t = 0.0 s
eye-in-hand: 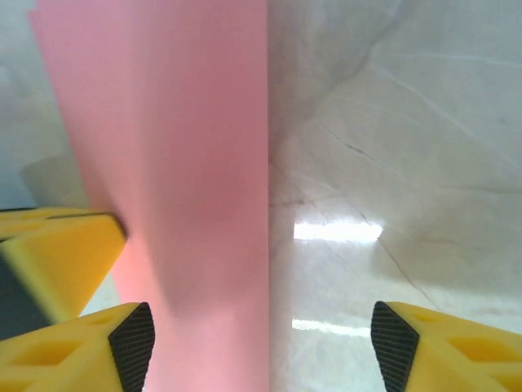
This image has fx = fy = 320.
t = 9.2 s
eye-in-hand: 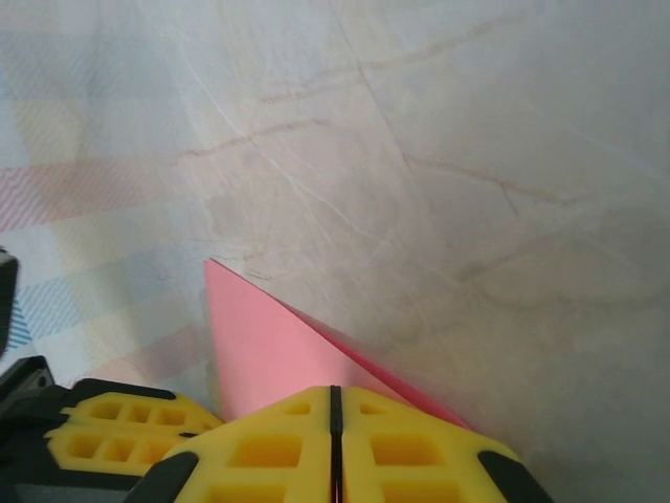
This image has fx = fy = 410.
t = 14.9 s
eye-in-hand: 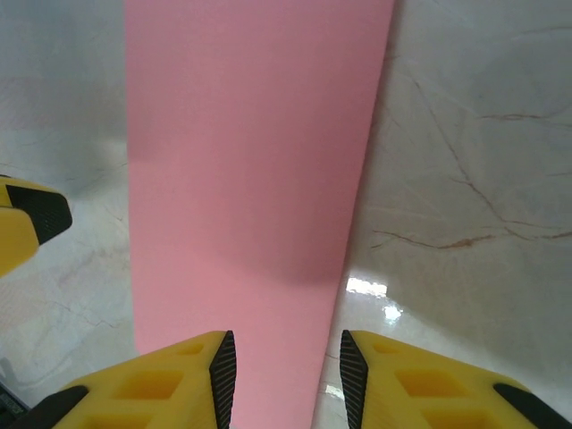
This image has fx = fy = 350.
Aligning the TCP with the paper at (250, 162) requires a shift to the left.
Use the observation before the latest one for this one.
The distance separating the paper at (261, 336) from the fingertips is 4 cm.
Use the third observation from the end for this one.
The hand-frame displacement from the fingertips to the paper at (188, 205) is 3 cm to the left, 2 cm up and 3 cm forward.
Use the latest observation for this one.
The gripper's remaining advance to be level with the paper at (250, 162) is 5 cm.
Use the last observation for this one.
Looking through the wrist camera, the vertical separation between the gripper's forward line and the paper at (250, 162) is 4 cm up.
